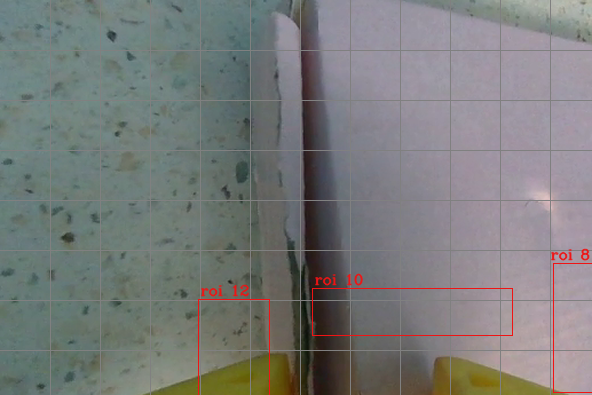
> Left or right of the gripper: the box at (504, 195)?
Right!
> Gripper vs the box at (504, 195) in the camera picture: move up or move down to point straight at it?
Shift up, then it points at the box at (504, 195).
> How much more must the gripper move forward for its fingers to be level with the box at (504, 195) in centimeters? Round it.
Estimated 4 centimetres.
